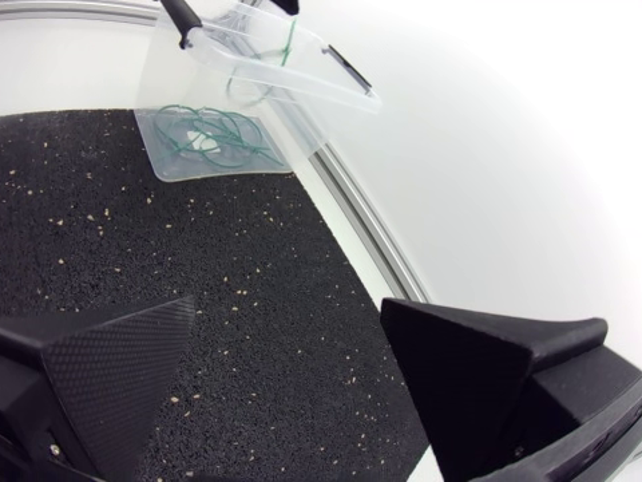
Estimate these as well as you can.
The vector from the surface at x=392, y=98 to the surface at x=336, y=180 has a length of 180 millimeters.
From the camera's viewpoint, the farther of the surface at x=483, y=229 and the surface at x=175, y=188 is the surface at x=483, y=229.
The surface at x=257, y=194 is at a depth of 393 millimeters.
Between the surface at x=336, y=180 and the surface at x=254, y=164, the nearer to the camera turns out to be the surface at x=254, y=164.
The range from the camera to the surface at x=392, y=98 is 480 millimeters.
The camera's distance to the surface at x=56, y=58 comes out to 271 millimeters.
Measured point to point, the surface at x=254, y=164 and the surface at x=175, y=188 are 122 millimeters apart.
